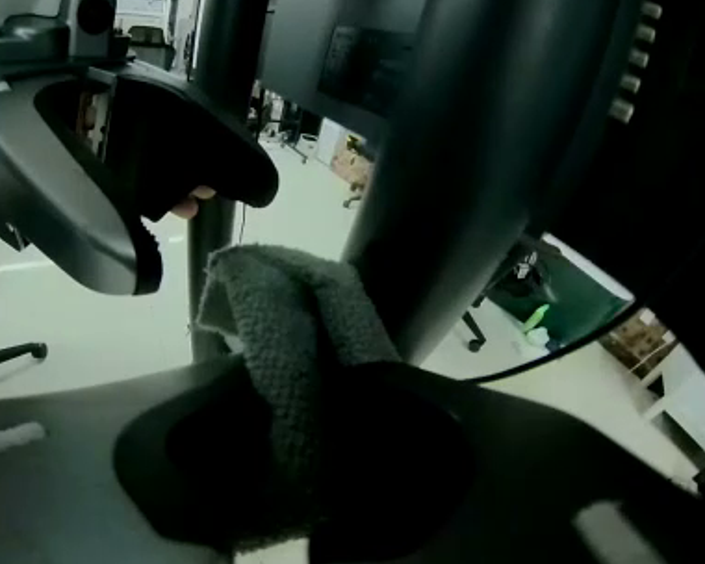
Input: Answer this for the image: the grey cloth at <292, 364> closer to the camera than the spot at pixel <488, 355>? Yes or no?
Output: yes
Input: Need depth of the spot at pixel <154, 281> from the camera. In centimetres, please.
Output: 6.5 centimetres
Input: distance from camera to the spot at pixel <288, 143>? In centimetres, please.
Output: 300.8 centimetres
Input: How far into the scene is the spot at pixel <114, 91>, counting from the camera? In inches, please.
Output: 3.0 inches
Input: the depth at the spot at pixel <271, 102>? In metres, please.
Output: 3.116 metres
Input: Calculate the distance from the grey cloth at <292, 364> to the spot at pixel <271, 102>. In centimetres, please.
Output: 399.6 centimetres
